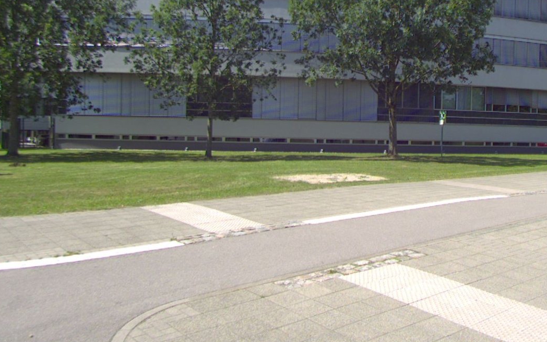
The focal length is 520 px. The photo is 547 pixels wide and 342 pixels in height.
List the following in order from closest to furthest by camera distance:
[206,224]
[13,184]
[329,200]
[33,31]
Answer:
[206,224], [329,200], [13,184], [33,31]

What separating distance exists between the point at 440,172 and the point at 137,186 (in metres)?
9.60

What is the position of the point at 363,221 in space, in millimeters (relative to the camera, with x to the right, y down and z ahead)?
(1392, 751, 7910)

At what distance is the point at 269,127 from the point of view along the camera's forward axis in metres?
33.8

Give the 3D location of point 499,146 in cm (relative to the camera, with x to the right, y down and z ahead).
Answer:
(1639, -164, 3606)

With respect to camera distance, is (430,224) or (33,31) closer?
(430,224)

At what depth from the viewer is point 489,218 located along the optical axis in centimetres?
824

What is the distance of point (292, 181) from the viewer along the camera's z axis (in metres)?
12.8

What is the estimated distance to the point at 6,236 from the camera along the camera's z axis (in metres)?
6.96

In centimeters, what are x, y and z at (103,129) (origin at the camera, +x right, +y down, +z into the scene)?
(-1076, -264, 3456)

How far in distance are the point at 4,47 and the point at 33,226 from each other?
60.4 ft

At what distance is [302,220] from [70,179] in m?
7.10

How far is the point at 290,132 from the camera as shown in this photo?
111ft

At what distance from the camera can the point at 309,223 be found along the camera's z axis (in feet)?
25.6

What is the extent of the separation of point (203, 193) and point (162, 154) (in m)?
17.7

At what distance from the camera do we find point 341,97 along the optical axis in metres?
34.0

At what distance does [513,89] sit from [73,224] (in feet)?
117

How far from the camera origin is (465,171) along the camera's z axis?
16.8 metres

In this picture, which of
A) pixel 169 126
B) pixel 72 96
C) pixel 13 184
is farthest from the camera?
pixel 169 126

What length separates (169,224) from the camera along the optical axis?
25.0 feet

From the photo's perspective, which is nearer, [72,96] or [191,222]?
[191,222]

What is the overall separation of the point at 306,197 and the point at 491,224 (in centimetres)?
373

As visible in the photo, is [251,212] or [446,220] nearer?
[446,220]
